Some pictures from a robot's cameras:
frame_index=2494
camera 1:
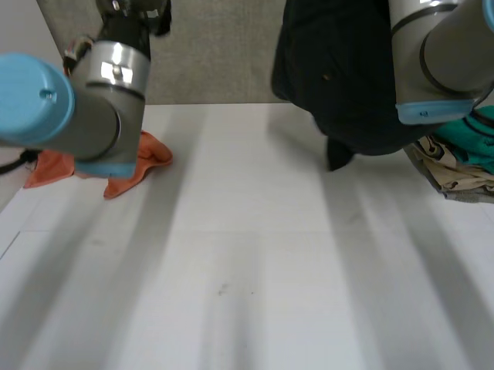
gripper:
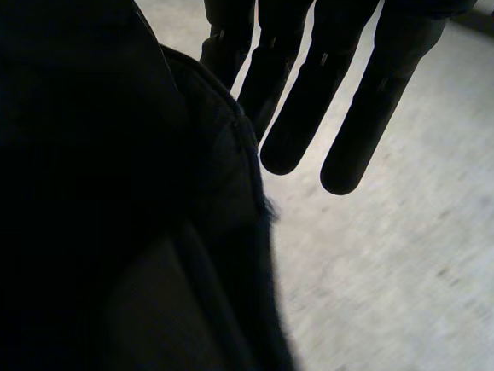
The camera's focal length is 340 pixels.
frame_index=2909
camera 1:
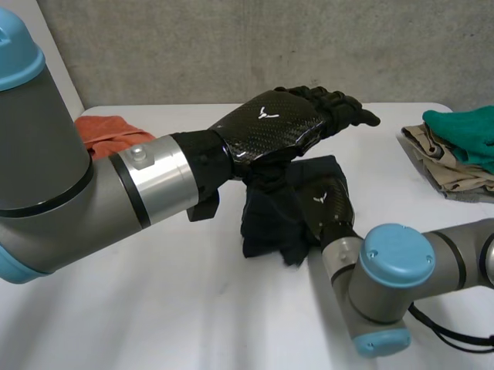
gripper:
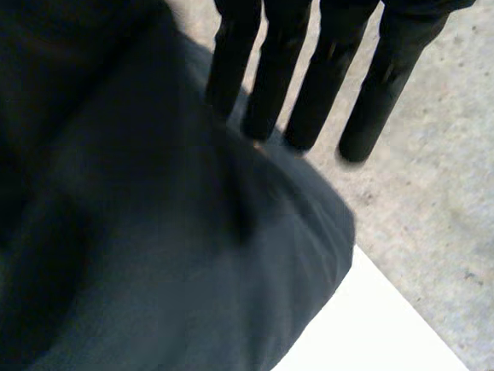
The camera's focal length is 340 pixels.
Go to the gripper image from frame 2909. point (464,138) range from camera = 22.1 inches
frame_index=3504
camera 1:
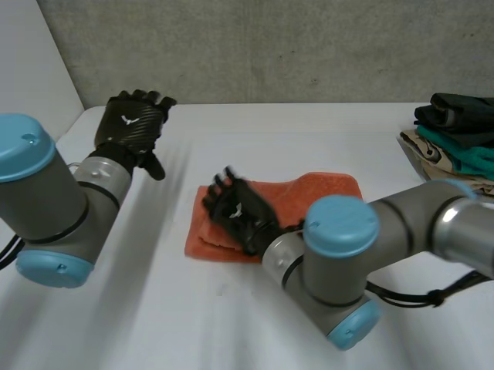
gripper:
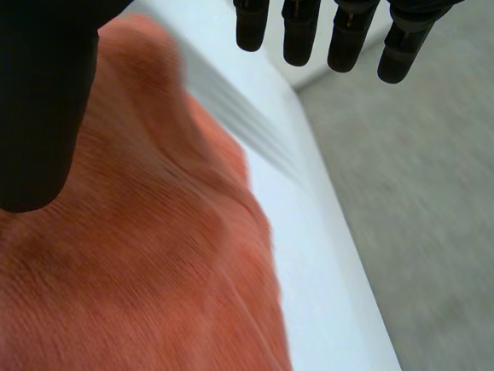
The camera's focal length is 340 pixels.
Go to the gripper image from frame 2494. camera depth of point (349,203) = 25.8 inches
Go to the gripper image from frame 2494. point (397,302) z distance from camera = 21.9 inches
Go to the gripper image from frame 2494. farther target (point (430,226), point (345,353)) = Point (430,226)
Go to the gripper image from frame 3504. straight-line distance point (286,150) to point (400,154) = 11.1 inches
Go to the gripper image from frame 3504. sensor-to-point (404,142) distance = 26.7 inches
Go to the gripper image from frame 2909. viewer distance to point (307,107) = 5.5 inches
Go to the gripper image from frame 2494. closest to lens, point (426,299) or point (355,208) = Point (426,299)
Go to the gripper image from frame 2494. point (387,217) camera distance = 25.5 inches
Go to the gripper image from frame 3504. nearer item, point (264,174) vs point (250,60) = Point (264,174)
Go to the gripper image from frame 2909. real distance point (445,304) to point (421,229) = 5.2 inches
